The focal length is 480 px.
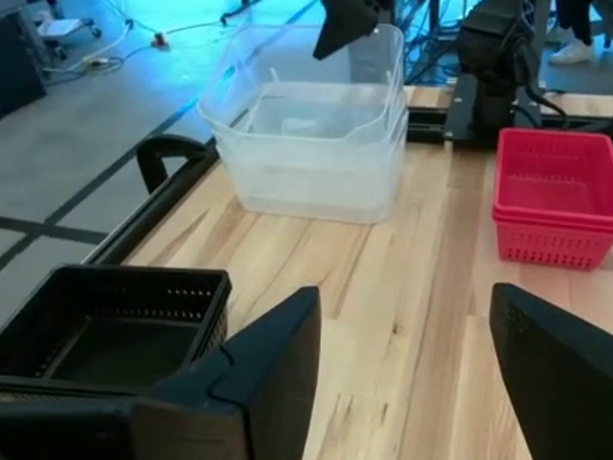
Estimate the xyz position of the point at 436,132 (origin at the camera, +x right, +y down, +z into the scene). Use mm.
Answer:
(175, -131, 628)

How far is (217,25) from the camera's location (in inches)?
158.68

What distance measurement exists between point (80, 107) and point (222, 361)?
3386mm

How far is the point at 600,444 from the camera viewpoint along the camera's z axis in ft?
0.203

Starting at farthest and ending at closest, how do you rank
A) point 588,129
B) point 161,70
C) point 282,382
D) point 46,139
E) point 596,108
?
point 161,70
point 46,139
point 596,108
point 588,129
point 282,382

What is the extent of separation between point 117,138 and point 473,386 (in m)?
2.660

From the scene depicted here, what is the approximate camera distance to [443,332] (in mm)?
396

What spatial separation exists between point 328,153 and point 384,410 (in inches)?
9.42

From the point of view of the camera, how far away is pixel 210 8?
167.52 inches

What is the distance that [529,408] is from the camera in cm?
8.3

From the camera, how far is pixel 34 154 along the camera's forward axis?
8.688 feet

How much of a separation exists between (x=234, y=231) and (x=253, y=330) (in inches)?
18.27

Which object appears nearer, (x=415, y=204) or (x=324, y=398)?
(x=324, y=398)

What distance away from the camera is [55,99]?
3.211m

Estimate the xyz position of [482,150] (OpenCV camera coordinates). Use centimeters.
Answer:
(23.3, -10.6, 61.0)

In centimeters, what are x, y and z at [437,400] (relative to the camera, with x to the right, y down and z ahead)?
(9.8, 12.7, 34.9)

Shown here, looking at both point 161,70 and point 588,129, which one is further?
point 161,70

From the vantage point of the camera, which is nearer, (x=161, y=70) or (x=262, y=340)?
(x=262, y=340)

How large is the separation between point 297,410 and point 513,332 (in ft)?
0.141

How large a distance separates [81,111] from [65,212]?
3.588 ft

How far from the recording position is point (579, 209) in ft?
1.571

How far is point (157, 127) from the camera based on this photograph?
271.9 centimetres

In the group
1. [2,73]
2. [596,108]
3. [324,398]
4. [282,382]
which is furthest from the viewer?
[2,73]
